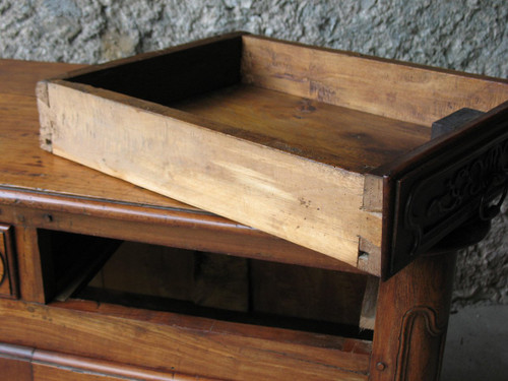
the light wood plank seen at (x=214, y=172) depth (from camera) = 42.6 in.
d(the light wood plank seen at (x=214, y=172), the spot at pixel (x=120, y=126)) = 5.2 in.
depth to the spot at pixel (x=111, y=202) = 44.3 in.
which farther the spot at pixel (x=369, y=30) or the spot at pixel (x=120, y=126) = The spot at pixel (x=369, y=30).
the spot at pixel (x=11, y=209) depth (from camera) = 45.7 in.
